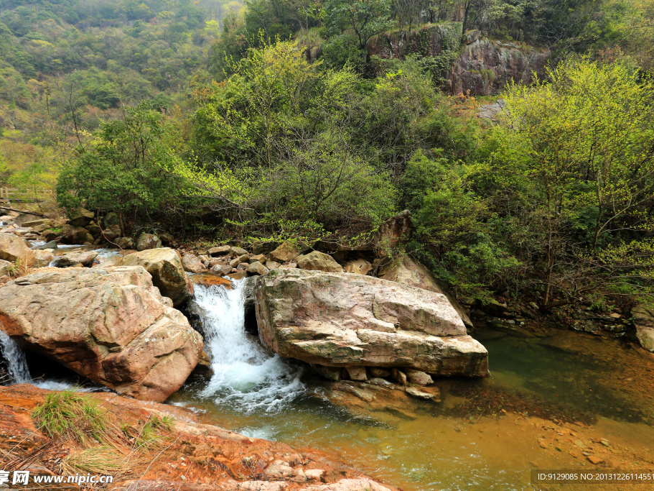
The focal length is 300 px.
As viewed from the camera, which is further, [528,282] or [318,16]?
[318,16]

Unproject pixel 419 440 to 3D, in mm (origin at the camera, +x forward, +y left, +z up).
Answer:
(5240, -1600, -3353)

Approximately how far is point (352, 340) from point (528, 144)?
8.43 m

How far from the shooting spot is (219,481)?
365cm

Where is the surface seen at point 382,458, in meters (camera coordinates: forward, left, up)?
(4.80, -0.88, -3.35)

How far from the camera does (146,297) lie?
615 cm

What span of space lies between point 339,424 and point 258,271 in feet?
17.7

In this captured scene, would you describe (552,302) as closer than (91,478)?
No

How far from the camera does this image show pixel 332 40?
1884 centimetres

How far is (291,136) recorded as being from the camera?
1273 cm

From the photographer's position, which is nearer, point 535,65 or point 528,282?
point 528,282

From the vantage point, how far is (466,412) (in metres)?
5.98

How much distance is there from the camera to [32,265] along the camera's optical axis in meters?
7.69

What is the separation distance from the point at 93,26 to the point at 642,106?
82.3 metres

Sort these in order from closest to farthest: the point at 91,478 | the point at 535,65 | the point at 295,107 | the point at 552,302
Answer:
the point at 91,478, the point at 552,302, the point at 295,107, the point at 535,65

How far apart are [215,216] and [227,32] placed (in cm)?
2395

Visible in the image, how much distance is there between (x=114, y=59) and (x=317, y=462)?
61698 mm

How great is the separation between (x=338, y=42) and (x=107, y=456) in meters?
21.1

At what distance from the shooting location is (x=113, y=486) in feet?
10.0

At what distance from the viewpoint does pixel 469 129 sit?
13.4 m

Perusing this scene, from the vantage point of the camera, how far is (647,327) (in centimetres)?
881

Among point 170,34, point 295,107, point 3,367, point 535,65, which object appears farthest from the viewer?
point 170,34

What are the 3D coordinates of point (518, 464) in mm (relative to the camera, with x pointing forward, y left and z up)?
(4781, -3024, -3451)
